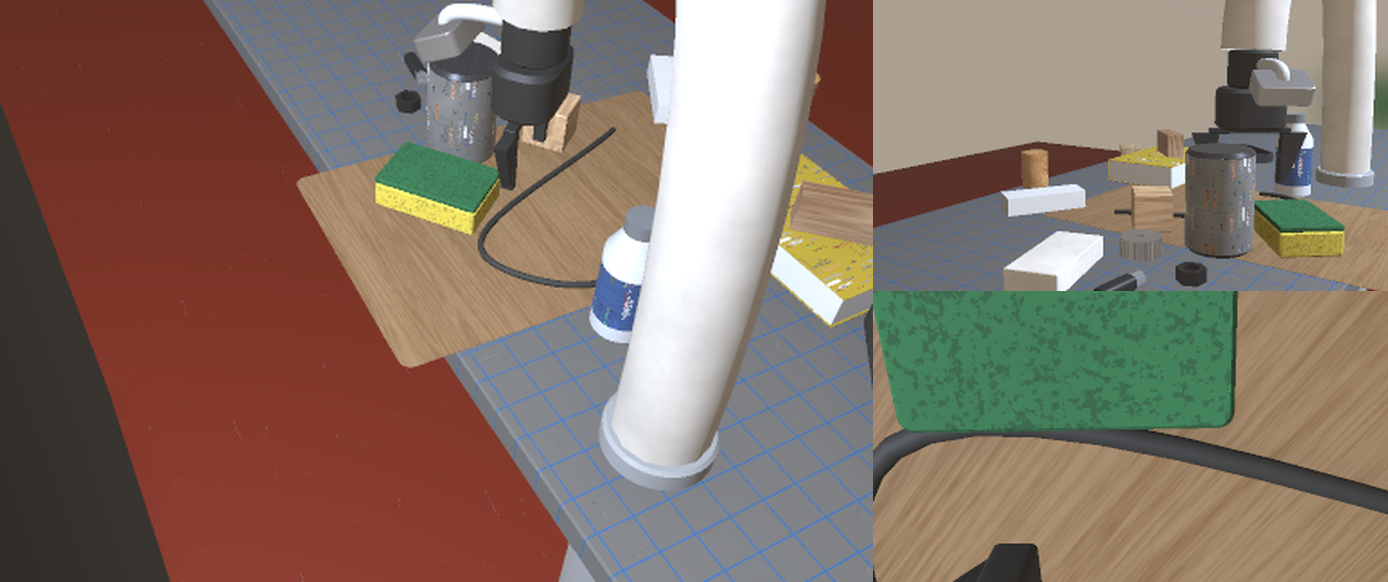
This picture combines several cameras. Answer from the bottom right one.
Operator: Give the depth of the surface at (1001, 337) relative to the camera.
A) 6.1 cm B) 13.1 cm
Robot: B) 13.1 cm
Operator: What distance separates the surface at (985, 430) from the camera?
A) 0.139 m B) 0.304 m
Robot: A) 0.139 m
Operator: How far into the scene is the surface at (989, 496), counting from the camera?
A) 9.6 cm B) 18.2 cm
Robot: B) 18.2 cm
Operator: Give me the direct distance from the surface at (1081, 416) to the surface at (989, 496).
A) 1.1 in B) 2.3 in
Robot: B) 2.3 in
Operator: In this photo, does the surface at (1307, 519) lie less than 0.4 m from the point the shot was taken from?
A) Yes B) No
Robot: A) Yes
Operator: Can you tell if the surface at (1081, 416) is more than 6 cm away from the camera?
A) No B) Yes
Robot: B) Yes
